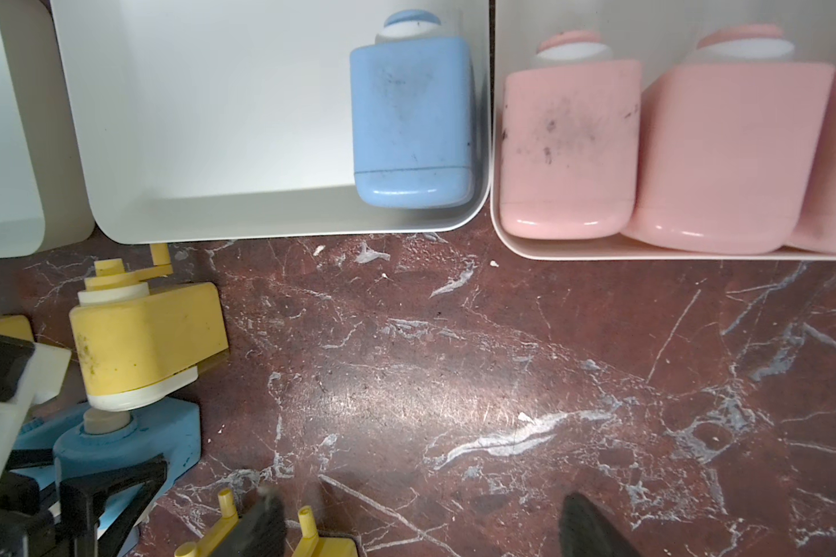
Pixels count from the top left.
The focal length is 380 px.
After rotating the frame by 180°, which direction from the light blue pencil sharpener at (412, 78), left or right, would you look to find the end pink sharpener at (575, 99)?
Left
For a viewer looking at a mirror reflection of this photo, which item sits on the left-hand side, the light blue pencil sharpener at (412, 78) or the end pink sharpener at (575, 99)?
The end pink sharpener
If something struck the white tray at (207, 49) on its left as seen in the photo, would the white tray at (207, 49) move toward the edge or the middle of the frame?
The middle
